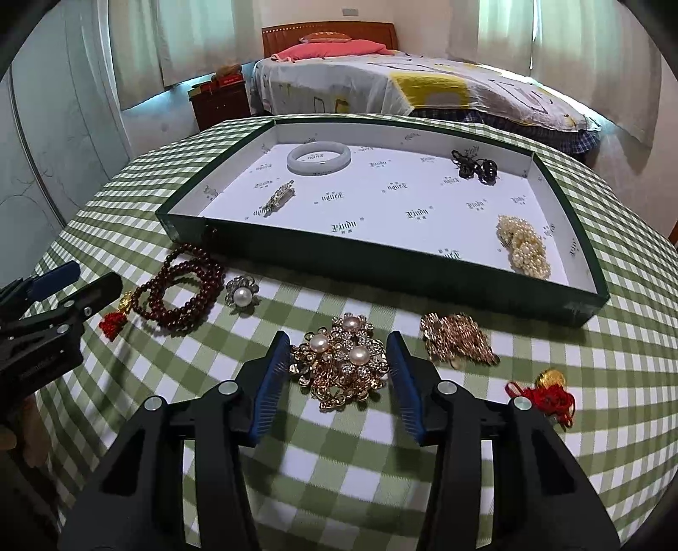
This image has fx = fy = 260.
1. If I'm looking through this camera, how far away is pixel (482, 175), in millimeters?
Pixel (482, 175) sits about 227 millimeters away.
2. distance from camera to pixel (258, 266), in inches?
Maybe 6.7 inches.
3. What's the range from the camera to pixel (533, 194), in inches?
8.4 inches or so.
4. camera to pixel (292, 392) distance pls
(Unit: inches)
Depth: 4.6 inches.
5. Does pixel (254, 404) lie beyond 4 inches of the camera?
Nope
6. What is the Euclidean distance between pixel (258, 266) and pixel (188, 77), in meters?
2.413 meters
